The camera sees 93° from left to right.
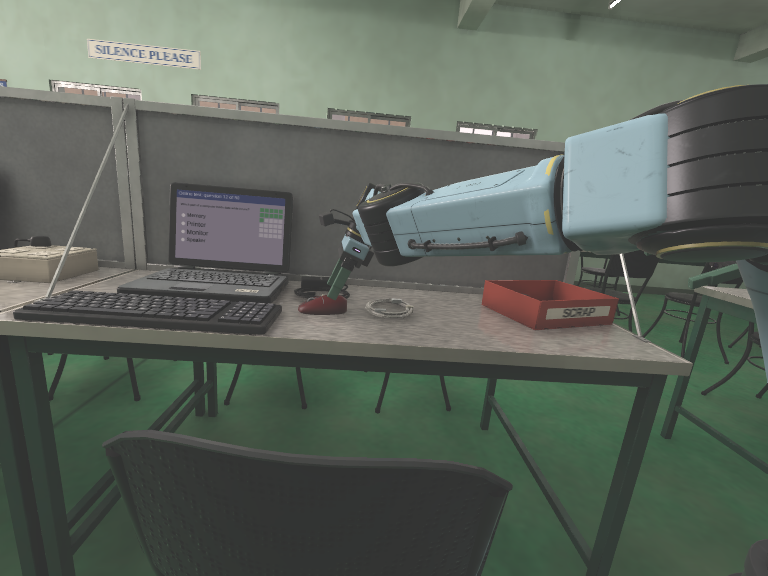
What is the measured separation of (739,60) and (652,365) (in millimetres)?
6332

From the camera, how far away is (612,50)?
14.865 feet

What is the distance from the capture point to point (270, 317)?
71.6 cm

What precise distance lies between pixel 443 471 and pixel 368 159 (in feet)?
2.969

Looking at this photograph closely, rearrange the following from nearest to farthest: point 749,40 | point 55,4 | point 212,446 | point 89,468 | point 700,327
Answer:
point 212,446, point 89,468, point 700,327, point 55,4, point 749,40

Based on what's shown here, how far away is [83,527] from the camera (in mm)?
883

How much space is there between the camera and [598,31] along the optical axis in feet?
14.674

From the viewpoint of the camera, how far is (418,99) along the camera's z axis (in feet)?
14.997

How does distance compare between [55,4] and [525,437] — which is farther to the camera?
[55,4]

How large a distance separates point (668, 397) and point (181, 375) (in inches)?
112.07

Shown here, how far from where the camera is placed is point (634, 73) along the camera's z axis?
4606mm

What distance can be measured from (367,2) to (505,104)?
206.0 cm

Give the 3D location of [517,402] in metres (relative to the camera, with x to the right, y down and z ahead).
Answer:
(0.735, 0.630, 1.995)

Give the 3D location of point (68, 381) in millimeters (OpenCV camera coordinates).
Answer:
(-1586, 470, 1822)

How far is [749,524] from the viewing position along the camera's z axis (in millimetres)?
1303

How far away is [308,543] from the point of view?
11.50 inches

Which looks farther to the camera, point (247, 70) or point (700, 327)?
point (247, 70)

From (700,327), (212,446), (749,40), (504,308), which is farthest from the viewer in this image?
(749,40)

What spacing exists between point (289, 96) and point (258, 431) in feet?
13.906

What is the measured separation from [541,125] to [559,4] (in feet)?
4.249

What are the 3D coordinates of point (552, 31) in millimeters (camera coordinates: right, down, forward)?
(2069, -3150, 4451)

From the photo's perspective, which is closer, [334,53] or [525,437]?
[525,437]

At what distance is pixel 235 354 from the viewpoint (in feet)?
2.303
